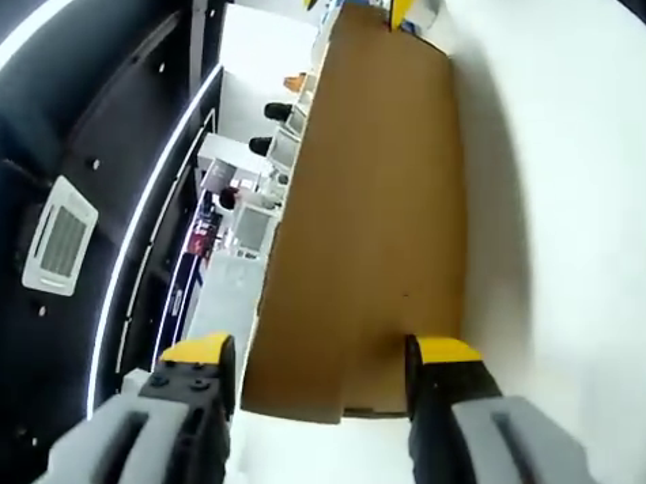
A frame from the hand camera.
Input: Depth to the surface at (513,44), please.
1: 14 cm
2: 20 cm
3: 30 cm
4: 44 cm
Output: 1
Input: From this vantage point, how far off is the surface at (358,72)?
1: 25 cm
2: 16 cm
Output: 2
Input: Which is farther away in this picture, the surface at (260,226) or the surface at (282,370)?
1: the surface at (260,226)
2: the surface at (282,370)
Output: 1
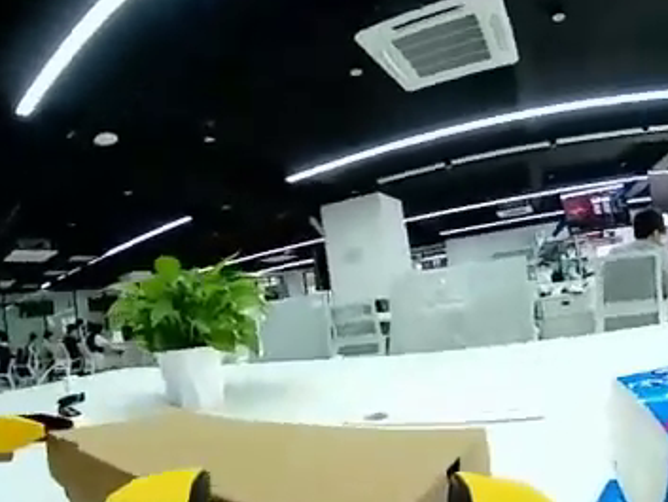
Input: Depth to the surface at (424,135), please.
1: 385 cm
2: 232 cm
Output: 1
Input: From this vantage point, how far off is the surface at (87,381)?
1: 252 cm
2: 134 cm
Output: 2
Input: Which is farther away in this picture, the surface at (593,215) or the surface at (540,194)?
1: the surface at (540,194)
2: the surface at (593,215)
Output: 1
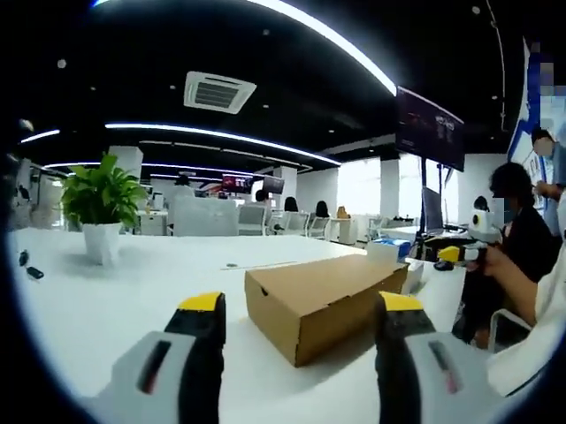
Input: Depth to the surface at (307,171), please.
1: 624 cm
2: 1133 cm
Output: 1
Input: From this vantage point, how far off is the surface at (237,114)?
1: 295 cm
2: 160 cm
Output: 1
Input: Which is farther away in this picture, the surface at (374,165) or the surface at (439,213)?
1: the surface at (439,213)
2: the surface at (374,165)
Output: 2
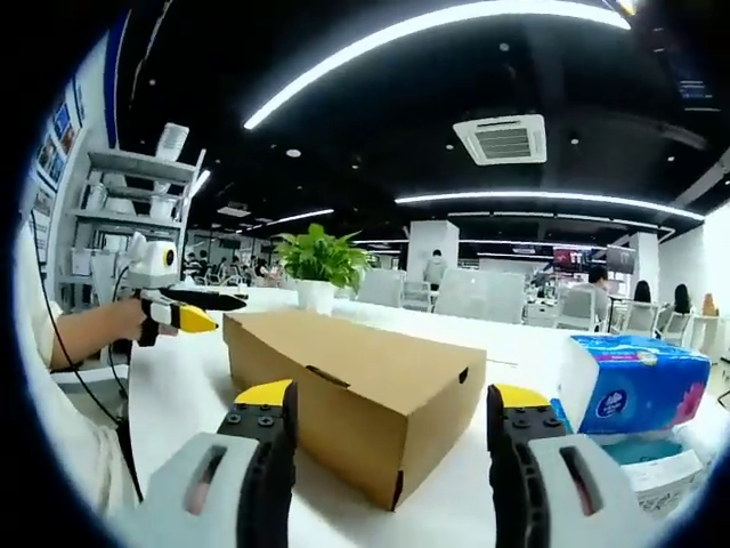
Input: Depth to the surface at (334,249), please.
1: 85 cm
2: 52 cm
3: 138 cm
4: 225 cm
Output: 1
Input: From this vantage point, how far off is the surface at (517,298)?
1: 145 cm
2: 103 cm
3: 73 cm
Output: 2
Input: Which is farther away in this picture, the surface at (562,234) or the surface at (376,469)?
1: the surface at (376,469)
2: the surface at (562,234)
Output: 2
